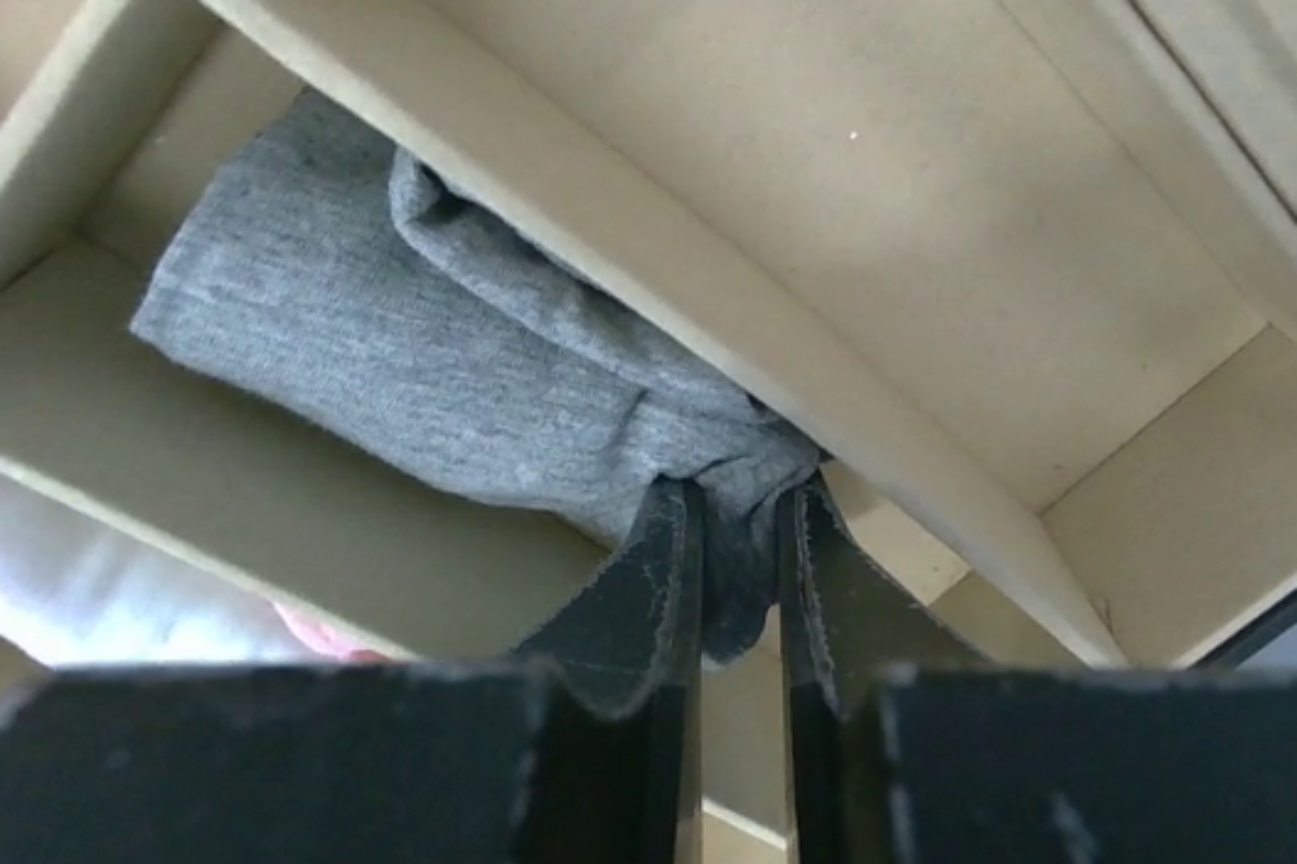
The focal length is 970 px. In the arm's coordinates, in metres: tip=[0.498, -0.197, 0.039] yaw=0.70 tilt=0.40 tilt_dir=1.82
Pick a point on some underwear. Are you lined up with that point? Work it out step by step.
Underwear: at (422, 358)
Where the gripper would land: (748, 481)
Gap right in the picture ≈ -0.041 m
Gap up in the picture ≈ 0.033 m
Picture right, in the arm's axes = (cos(yaw), sin(yaw)) = (cos(0.70), sin(0.70)) = (0.765, 0.644)
Picture up, in the arm's axes = (-sin(yaw), cos(yaw)) = (-0.644, 0.765)
Move = gap right × picture right + gap up × picture up = -0.041 × (0.765, 0.644) + 0.033 × (-0.644, 0.765) = (-0.053, -0.001) m
Target = tip + move = (0.498, -0.197) + (-0.053, -0.001) = (0.445, -0.198) m
Length of the move = √((-0.053)² + (-0.001)²) = 0.053 m
Lined up (within 0.02 m)? 0.053 ≥ 0.02, so no
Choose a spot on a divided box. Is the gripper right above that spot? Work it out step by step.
Divided box: at (791, 75)
Where the gripper would land: (748, 481)
Gap right in the picture ≈ 0.011 m
Gap up in the picture ≈ 0.057 m
Picture right, in the arm's axes = (cos(yaw), sin(yaw)) = (cos(0.70), sin(0.70)) = (0.765, 0.644)
Picture up, in the arm's axes = (-sin(yaw), cos(yaw)) = (-0.644, 0.765)
Move = gap right × picture right + gap up × picture up = 0.011 × (0.765, 0.644) + 0.057 × (-0.644, 0.765) = (-0.028, 0.051) m
Target = tip + move = (0.498, -0.197) + (-0.028, 0.051) = (0.470, -0.146) m
Length of the move = √((-0.028)² + 0.051²) = 0.058 m
Lined up (within 0.02 m)? 0.058 ≥ 0.02, so no
